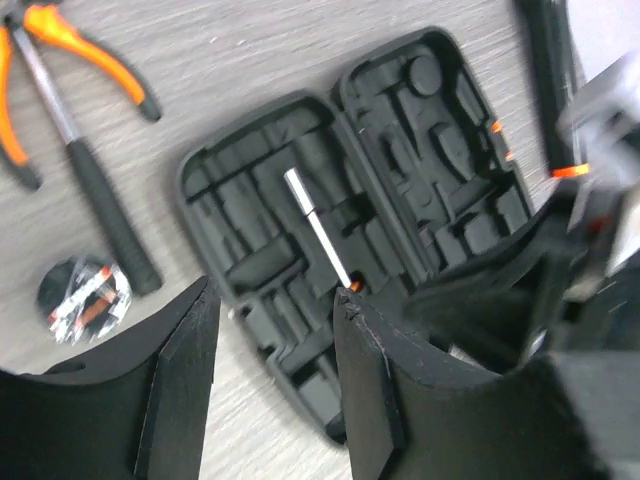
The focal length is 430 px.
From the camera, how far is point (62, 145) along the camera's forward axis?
0.263 m

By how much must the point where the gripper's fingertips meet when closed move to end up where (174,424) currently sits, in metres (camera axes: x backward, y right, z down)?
(0.063, -0.014, 0.019)

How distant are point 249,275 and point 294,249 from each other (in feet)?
0.128

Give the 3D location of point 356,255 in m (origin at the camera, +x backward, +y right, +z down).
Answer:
(-0.340, 0.027, 0.012)

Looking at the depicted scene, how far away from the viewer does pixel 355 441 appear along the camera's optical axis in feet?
0.336

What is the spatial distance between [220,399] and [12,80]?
25.1cm

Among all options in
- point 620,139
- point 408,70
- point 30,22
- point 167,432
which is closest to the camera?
point 167,432

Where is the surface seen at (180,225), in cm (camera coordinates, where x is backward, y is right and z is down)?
(-29.8, -9.9, -1.0)

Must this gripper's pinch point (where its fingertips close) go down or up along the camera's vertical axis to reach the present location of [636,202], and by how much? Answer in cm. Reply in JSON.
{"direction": "up", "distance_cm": 3.4}

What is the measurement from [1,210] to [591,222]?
31.5 centimetres

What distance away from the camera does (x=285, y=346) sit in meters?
0.301

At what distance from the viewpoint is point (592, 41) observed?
54.8cm

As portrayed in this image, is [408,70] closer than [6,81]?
No

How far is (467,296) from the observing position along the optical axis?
9.35 inches

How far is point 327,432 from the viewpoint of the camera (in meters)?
0.316

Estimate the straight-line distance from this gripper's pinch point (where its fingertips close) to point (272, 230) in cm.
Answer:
16.4

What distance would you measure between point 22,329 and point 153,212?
0.353ft

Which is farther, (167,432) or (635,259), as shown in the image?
(635,259)

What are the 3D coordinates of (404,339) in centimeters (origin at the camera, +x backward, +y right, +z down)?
(-9.3, 1.8, 2.1)

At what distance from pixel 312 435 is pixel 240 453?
2.37 inches

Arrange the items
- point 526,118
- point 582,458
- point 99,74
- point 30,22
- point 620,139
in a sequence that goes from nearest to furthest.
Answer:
point 582,458 < point 620,139 < point 30,22 < point 99,74 < point 526,118

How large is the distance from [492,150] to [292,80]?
0.195 metres

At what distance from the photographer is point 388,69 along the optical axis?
0.384 metres

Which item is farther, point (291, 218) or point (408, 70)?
point (408, 70)

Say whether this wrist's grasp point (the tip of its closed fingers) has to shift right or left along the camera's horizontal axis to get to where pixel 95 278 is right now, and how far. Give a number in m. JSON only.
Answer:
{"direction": "left", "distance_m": 0.121}

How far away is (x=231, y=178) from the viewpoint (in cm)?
29.5

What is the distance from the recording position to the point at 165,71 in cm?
29.7
